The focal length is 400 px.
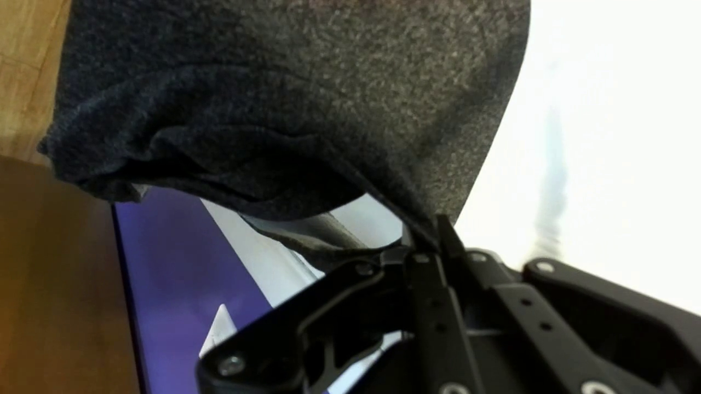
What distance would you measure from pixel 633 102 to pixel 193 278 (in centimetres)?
61.4

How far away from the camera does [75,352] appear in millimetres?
639

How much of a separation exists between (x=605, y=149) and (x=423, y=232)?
203 millimetres

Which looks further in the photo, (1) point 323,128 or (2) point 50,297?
(2) point 50,297

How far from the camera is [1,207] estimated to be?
95.9 centimetres

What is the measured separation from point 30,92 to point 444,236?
5.142 ft

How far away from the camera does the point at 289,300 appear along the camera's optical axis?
0.350 feet

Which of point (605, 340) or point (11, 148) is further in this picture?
point (11, 148)

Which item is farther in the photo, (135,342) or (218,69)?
(135,342)

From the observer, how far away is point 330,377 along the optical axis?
10.9cm

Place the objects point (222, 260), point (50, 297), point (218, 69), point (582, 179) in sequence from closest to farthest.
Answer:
point (218, 69) < point (582, 179) < point (222, 260) < point (50, 297)

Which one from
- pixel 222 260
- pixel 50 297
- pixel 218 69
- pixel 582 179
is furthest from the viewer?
pixel 50 297

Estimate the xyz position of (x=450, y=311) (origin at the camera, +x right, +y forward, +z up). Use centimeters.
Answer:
(2.3, 9.5, -2.7)

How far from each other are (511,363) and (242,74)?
95mm

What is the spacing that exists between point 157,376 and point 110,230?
0.613 m

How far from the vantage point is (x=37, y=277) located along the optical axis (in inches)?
30.49

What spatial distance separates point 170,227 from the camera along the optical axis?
83.1 cm

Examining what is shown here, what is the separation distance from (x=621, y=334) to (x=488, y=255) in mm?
40

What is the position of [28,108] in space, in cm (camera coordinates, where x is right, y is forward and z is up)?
(-102.6, 127.2, 28.8)

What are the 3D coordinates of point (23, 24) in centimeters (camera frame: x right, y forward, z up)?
(-96.9, 118.5, 51.3)

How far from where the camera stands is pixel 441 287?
0.345 feet

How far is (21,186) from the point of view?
1.108 metres

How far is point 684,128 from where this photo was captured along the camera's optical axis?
0.787 feet
